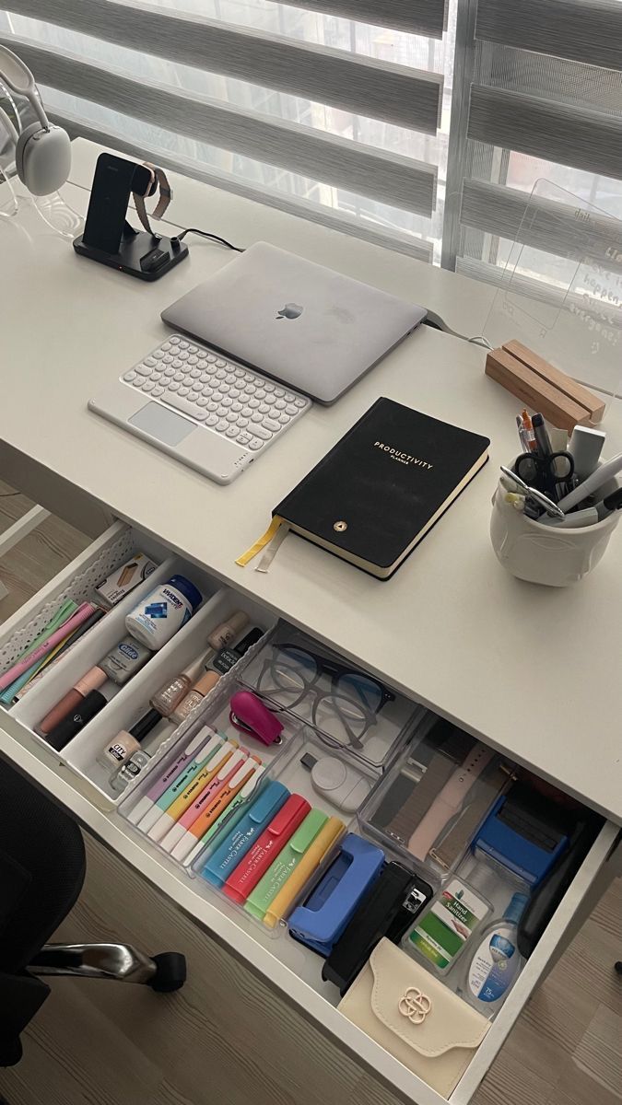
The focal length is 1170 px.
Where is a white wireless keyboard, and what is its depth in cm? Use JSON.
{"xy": [204, 407], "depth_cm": 143.3}
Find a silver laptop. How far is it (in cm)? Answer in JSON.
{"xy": [295, 319], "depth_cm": 148.6}
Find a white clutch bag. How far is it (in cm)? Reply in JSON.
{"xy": [414, 1017], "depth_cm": 111.5}
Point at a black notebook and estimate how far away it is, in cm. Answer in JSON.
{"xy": [383, 485], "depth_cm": 130.3}
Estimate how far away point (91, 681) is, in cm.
137.2
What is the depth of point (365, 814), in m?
1.249
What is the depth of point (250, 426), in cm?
140.2
